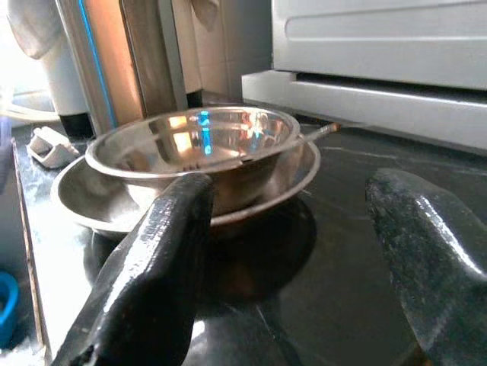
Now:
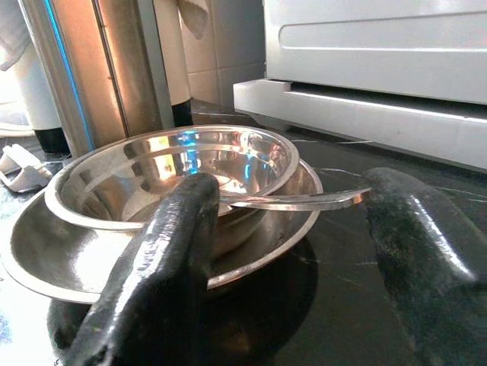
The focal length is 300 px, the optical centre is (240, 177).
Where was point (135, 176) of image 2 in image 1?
[157, 148]
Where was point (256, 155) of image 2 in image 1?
[262, 132]
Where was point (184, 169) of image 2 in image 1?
[198, 145]
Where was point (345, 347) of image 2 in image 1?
[338, 282]
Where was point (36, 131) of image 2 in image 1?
[61, 117]
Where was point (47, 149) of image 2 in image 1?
[71, 132]
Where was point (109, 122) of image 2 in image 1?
[130, 106]
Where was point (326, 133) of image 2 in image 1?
[330, 120]
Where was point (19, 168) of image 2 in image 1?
[49, 147]
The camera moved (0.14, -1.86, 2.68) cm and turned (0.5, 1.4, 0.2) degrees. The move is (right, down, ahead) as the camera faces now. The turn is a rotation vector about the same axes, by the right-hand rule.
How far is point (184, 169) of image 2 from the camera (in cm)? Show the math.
Same point in image 1: (198, 145)
Lens distortion: small
Corrected for the turn = (198, 145) rotated by (-0.5, -1.4, -0.2) degrees = (190, 148)
Disparity in y = 148 - 169 = -21 px
Pixels from centre = 148 - 177 = -29 px
Depth = (focal length * move down - pixels from centre * move ahead) / disparity = (300 * (-1.86) - (-29) * 2.68) / (-21) = (-558 - (-77.72)) / (-21) = -480.28 / (-21) = 22.9 cm
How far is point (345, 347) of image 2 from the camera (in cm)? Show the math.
Same point in image 1: (338, 282)
Lens distortion: small
Corrected for the turn = (338, 282) rotated by (-0.5, -1.4, -0.2) degrees = (331, 284)
Disparity in y = 284 - 347 = -63 px
Pixels from centre = 284 - 177 = 107 px
Depth = (focal length * move down - pixels from centre * move ahead) / disparity = (300 * (-1.86) - 107 * 2.68) / (-63) = (-558 - 286.76) / (-63) = -844.76 / (-63) = 13.4 cm
